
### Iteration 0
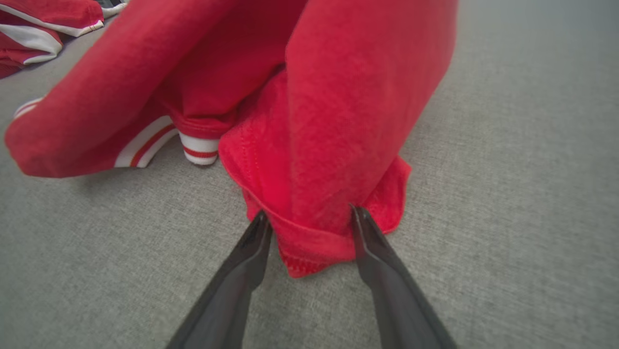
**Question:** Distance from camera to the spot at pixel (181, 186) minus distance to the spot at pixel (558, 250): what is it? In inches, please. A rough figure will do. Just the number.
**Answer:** 2

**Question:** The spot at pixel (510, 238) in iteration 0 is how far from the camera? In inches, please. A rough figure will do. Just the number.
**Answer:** 4

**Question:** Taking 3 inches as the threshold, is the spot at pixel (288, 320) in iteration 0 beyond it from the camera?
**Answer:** Yes


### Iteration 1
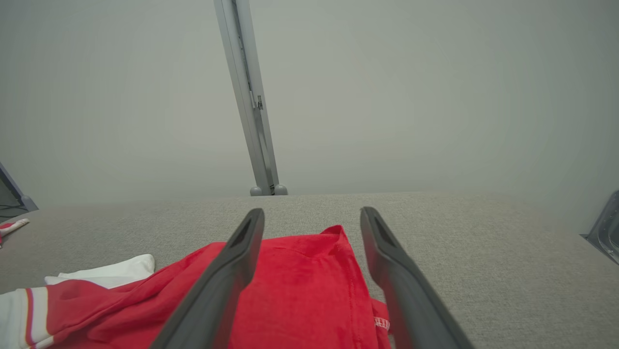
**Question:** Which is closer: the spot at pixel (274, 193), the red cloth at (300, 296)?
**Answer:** red cloth at (300, 296)

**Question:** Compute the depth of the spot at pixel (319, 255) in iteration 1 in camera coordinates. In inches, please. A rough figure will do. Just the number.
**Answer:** 9

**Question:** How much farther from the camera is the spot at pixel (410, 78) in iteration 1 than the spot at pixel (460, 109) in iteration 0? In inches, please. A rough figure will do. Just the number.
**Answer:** 16


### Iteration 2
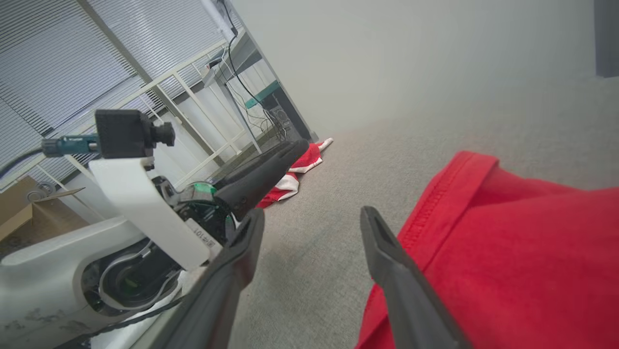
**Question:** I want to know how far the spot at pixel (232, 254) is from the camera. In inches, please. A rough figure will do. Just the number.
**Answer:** 3

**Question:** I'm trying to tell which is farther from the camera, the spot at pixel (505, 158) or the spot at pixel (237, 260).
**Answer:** spot at pixel (505, 158)

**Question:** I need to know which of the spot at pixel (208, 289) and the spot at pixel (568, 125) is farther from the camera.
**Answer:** spot at pixel (568, 125)

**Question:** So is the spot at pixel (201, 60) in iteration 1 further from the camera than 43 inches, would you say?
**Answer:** No

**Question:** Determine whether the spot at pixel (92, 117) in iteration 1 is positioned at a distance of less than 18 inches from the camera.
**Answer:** No

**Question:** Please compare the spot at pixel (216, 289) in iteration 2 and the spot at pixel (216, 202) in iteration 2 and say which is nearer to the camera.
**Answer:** spot at pixel (216, 289) in iteration 2

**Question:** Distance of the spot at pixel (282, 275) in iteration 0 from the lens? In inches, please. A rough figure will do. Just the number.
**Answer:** 4

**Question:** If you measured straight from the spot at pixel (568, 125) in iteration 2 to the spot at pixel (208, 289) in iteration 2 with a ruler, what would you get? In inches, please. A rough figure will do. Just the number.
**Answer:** 12

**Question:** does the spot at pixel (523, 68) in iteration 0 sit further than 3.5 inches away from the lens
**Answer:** Yes

